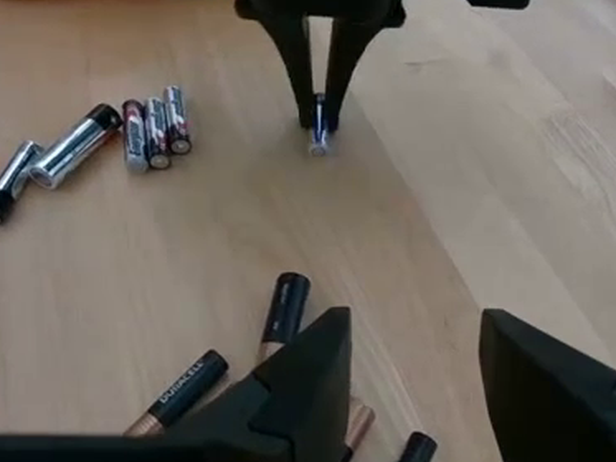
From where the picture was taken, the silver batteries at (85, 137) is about 26.2 centimetres away.
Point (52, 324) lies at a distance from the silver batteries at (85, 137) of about 9.4 centimetres.
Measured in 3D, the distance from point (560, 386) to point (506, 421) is 2.2 centimetres.
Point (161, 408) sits 18.5 centimetres from the camera.
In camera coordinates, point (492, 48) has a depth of 36.0 centimetres.
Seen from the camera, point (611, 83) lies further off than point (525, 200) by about 7.7 centimetres.
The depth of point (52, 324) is 21.0 centimetres.
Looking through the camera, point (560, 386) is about 6.8 centimetres away.
